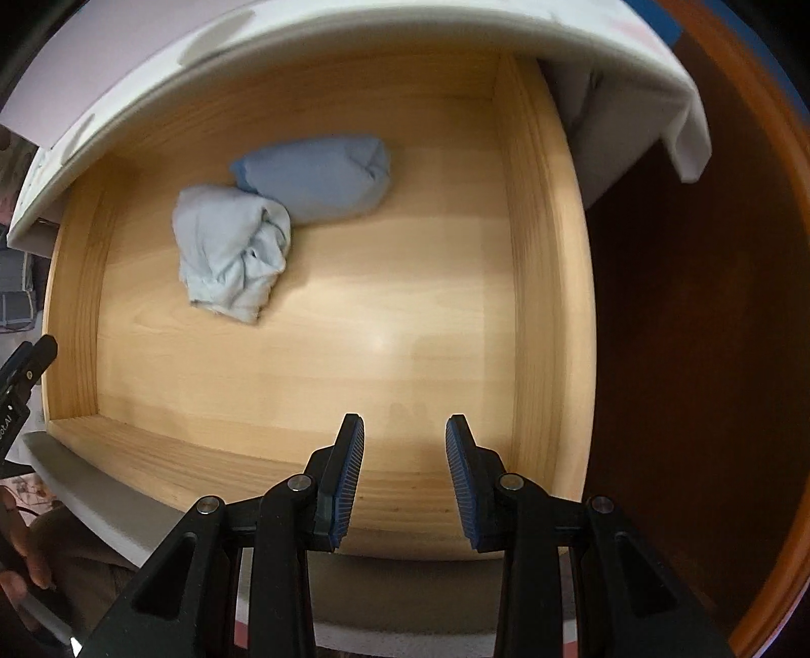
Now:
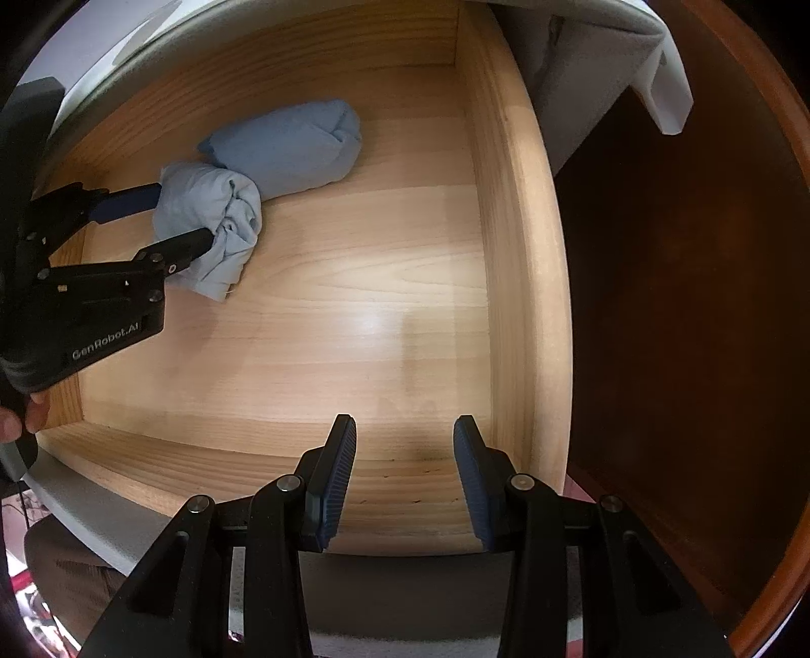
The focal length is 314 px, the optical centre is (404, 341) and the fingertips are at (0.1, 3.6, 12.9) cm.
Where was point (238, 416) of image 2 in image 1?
[261, 422]
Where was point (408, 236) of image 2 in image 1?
[440, 264]
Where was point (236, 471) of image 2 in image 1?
[254, 474]
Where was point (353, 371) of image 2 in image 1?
[381, 387]
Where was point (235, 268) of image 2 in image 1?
[262, 291]
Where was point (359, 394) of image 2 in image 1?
[386, 408]
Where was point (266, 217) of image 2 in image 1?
[295, 242]
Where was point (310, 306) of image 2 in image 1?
[339, 324]
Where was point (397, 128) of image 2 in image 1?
[432, 158]
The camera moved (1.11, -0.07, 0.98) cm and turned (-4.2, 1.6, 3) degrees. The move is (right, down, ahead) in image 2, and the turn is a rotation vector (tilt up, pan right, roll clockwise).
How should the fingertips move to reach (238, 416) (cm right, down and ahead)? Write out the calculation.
Same point in image 1: (261, 422)
Lens distortion: too large to triangulate
Estimated depth ≈ 19.3 cm
Right of the camera ≈ -11.6 cm
Down from the camera ≈ 5.2 cm
Offset = (right, down, depth) − fingertips = (-11.6, 5.2, 19.3) − (0.1, 3.6, 12.9) = (-11.7, 1.6, 6.4) cm
Between the fingers? no
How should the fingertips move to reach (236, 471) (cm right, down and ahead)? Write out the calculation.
Same point in image 1: (254, 474)
Lens distortion: too large to triangulate
Estimated depth ≈ 16.7 cm
Right of the camera ≈ -10.8 cm
Down from the camera ≈ 8.3 cm
Offset = (right, down, depth) − fingertips = (-10.8, 8.3, 16.7) − (0.1, 3.6, 12.9) = (-10.9, 4.7, 3.8) cm
Between the fingers? no
